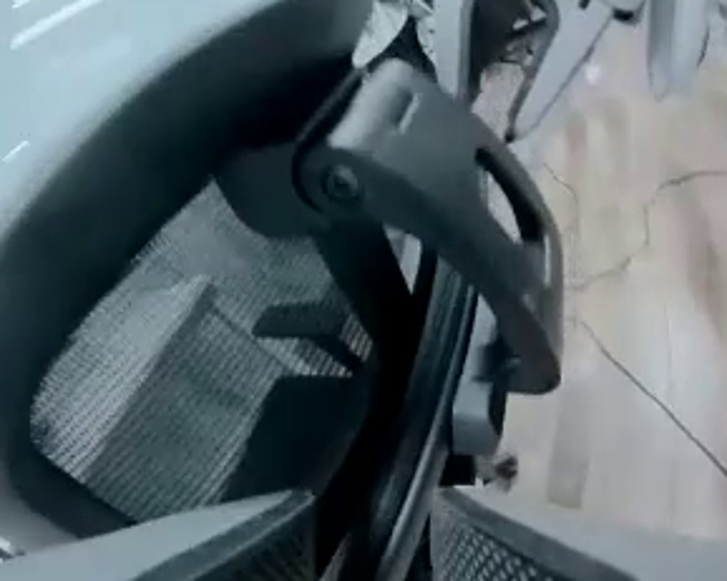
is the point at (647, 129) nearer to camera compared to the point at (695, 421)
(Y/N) N
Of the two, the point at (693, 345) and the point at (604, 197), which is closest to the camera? the point at (693, 345)
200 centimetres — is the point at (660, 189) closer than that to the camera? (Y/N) Y
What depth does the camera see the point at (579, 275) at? 118.0 centimetres
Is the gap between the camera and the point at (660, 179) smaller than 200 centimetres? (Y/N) Y
